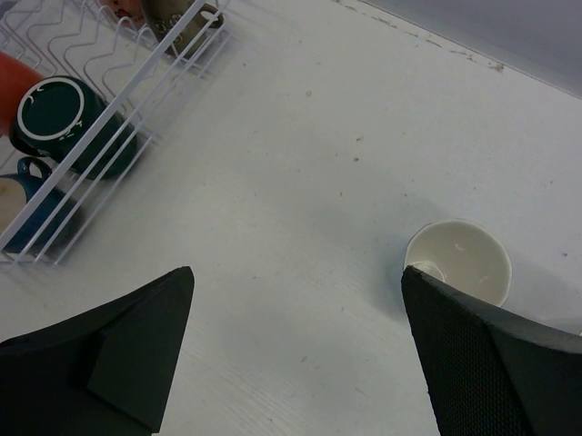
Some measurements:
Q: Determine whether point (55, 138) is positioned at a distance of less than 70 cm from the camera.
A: yes
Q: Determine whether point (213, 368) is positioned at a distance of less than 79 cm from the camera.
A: yes
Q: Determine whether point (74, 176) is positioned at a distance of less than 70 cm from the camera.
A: yes
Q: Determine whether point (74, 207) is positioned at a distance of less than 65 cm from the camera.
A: yes
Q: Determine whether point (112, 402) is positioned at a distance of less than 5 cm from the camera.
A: no
